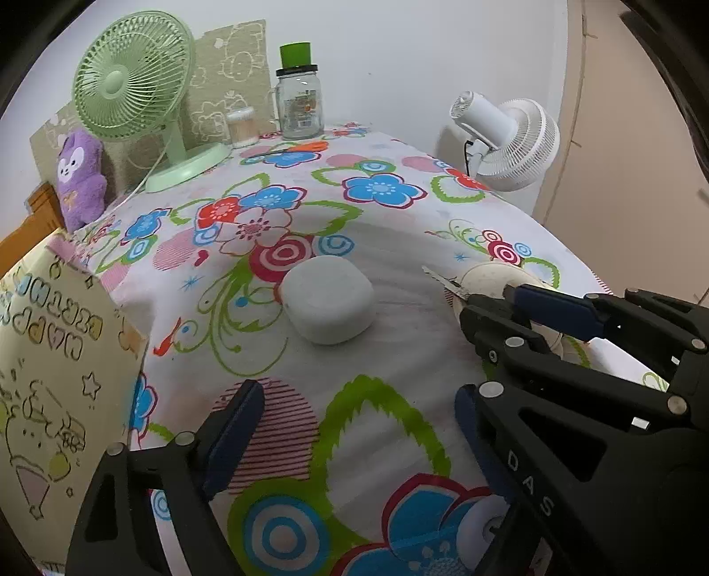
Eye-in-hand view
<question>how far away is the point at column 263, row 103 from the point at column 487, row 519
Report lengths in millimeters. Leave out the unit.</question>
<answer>670</answer>
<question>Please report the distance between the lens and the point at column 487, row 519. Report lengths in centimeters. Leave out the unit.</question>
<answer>7.3</answer>
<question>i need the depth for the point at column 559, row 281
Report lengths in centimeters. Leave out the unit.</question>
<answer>16.5</answer>
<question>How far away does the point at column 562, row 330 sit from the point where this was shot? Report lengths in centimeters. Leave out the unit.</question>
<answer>10.5</answer>
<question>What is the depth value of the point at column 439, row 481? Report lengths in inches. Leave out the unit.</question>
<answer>3.7</answer>
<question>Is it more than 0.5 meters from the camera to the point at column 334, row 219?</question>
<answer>Nope</answer>
